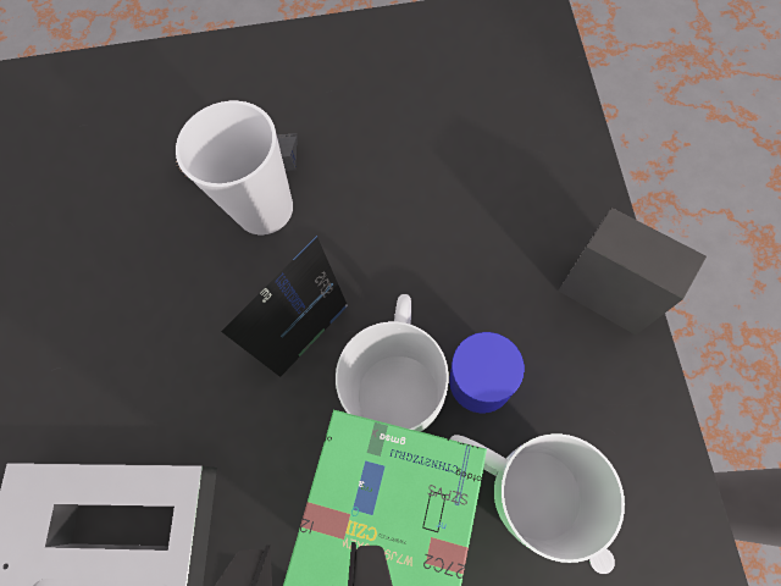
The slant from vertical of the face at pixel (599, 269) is 0 deg.
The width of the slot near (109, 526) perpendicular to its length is 31 mm.
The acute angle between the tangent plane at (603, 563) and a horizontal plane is 0 deg.
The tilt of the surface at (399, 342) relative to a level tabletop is 86 deg.
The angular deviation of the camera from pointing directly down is 21 deg.
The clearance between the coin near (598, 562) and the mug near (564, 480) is 21 mm.
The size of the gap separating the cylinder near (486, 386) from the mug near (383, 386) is 5 mm.
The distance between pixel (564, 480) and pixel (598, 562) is 62 mm.
